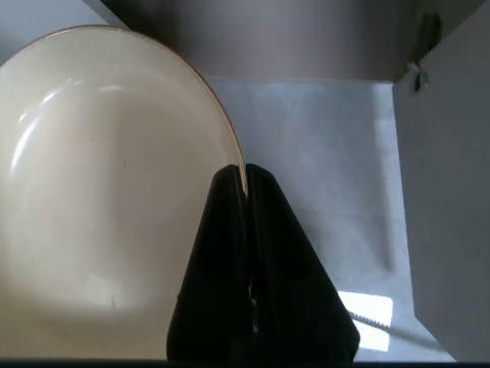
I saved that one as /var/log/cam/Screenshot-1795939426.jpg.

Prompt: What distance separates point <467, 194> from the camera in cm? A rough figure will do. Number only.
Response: 37

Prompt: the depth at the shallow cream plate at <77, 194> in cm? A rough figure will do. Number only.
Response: 16

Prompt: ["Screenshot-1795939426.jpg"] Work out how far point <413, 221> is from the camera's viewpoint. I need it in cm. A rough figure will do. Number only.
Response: 53

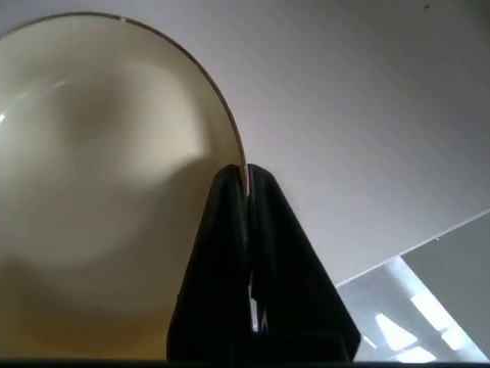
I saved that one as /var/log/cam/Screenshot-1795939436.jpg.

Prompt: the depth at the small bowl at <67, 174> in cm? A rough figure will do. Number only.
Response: 16

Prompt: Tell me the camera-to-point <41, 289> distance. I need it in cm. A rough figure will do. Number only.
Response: 16

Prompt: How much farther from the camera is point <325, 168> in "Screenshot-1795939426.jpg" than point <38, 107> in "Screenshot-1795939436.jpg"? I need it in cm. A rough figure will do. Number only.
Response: 56

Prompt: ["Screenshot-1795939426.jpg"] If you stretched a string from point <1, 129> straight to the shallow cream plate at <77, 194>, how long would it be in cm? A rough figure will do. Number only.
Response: 5

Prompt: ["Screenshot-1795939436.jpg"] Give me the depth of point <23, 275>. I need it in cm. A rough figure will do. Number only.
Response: 16

